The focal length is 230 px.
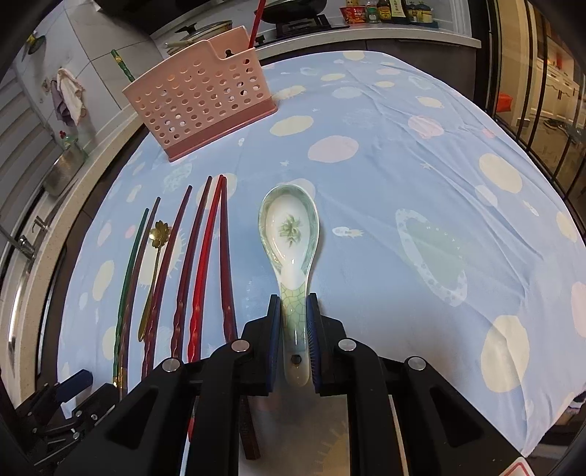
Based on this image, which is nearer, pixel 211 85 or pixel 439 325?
pixel 439 325

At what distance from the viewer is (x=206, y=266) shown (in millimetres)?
166

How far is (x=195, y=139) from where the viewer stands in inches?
11.10

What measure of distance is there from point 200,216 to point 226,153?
101 millimetres

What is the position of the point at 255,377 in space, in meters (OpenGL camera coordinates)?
(-0.013, -0.042, -0.063)

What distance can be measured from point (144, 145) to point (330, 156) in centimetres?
48.8

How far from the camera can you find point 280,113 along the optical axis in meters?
0.276

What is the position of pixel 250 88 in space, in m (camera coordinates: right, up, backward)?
(-0.060, 0.214, -0.251)

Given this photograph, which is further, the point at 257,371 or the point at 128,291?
the point at 128,291

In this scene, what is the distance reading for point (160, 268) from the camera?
0.592ft

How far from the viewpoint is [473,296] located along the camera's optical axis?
10.1 centimetres

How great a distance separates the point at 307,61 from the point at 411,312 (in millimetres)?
553

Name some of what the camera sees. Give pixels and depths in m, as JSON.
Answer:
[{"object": "ceramic soup spoon", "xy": [289, 234], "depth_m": 0.156}]

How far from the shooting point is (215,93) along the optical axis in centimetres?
23.7

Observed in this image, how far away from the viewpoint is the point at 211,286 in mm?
155

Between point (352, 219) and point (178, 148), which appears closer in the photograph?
point (352, 219)

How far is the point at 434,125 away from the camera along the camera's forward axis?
7.45 inches
